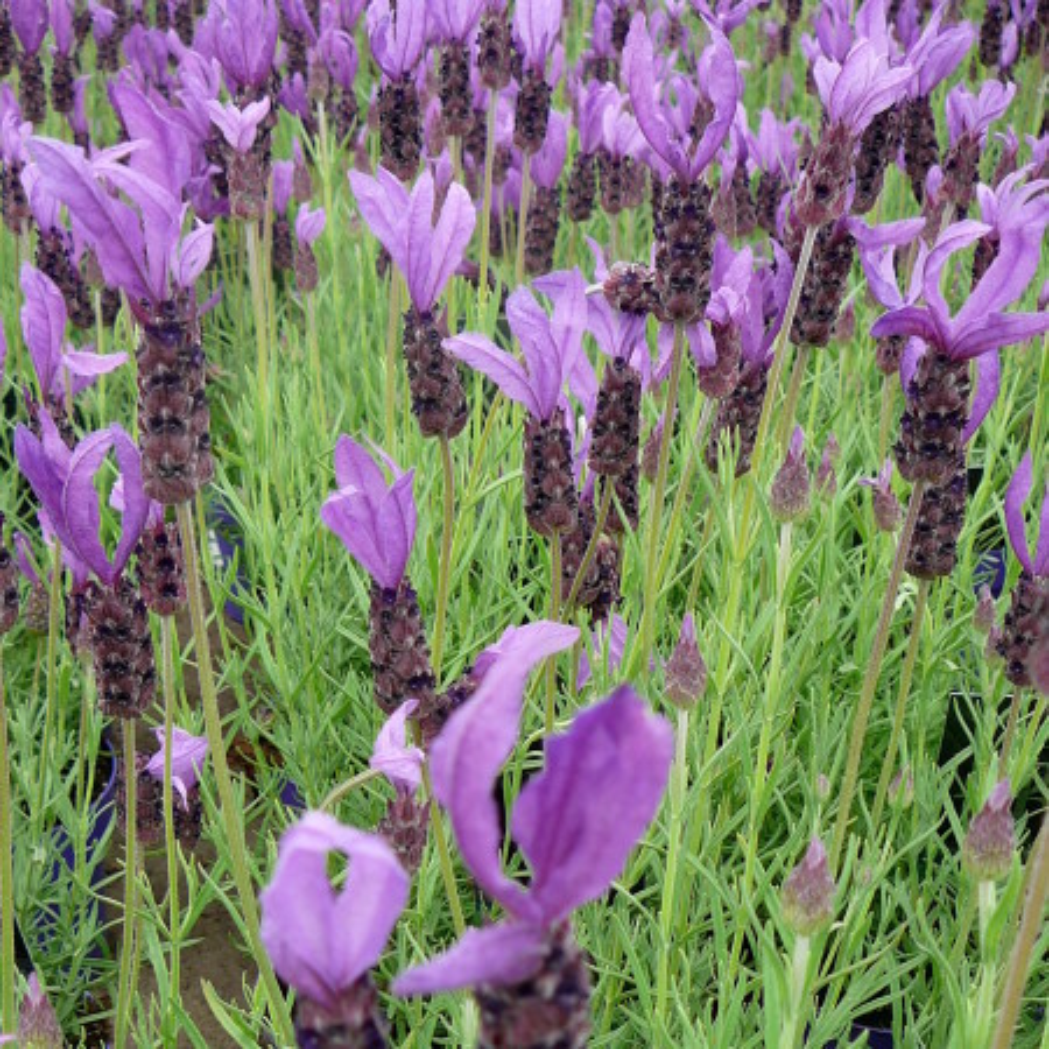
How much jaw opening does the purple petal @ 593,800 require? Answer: 0.6 inches
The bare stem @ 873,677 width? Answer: 0.1 inches
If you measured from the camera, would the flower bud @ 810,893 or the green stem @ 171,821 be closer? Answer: the flower bud
